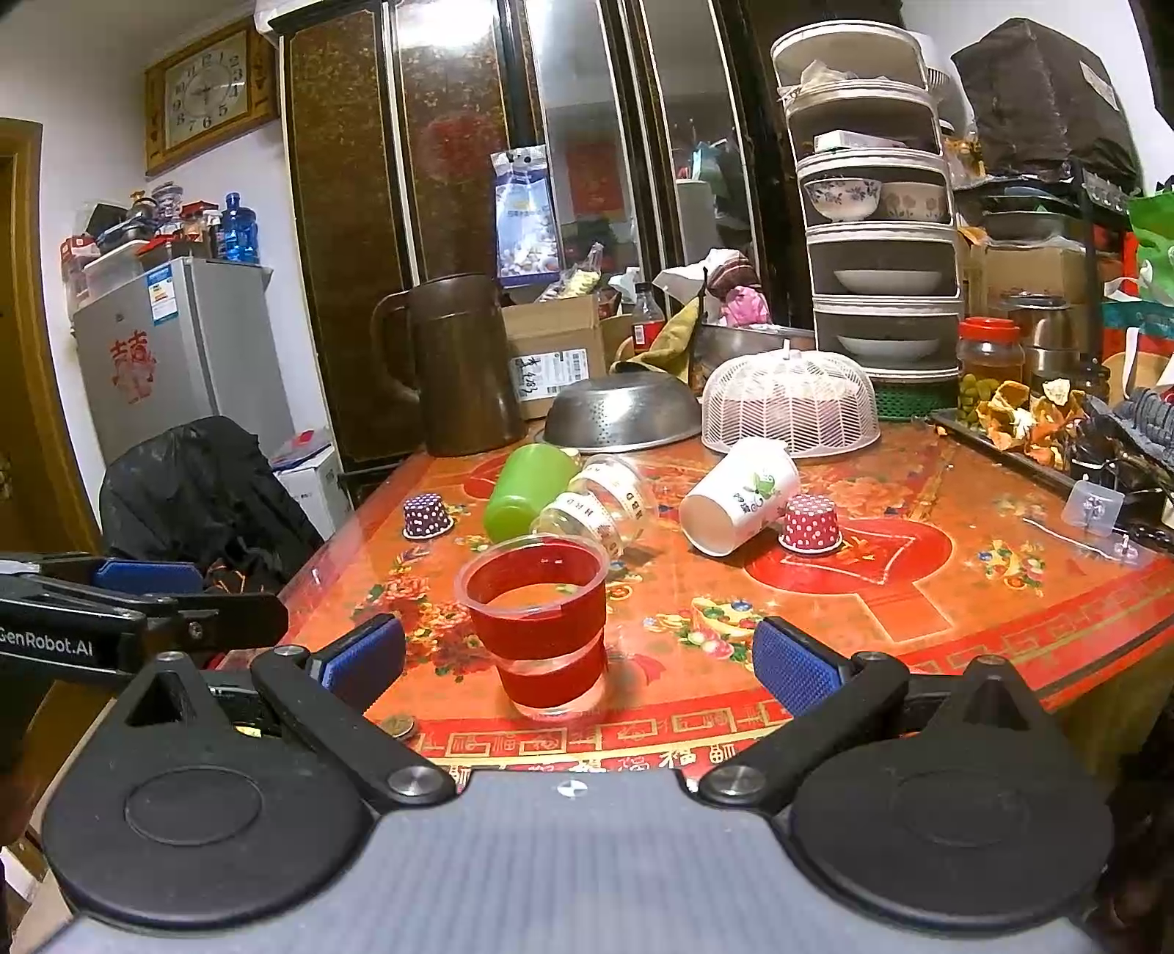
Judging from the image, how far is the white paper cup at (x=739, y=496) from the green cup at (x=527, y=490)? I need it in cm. A string stretched from the white paper cup at (x=739, y=496) to the green cup at (x=527, y=490) would measure 15.8 cm.
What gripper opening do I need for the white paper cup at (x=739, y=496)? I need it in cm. Side to side, the width of the white paper cup at (x=739, y=496) is about 6.3 cm.
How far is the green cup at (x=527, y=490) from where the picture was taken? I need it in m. The green cup at (x=527, y=490) sits 0.415 m from the camera.
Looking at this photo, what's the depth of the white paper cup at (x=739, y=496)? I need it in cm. The estimated depth of the white paper cup at (x=739, y=496) from the camera is 36.3 cm.
